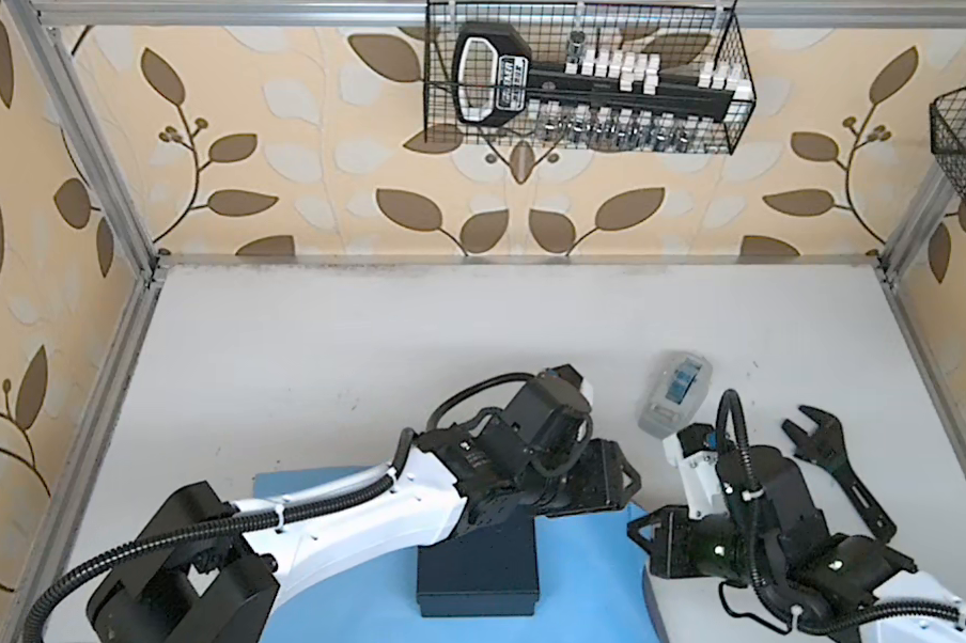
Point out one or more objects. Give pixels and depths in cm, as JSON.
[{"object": "dark blue gift box", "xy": [494, 571], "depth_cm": 84.2}, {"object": "grey tape dispenser", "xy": [678, 381], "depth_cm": 102.1}, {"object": "black adjustable wrench", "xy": [825, 444], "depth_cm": 100.4}]
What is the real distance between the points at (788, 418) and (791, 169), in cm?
36.1
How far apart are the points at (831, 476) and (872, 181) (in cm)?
45.1
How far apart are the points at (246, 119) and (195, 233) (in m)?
0.246
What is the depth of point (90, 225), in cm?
113.4
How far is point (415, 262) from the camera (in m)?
1.232
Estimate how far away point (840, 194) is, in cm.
116.7
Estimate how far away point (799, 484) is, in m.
0.647
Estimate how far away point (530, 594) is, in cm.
83.7
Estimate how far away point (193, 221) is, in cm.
120.7
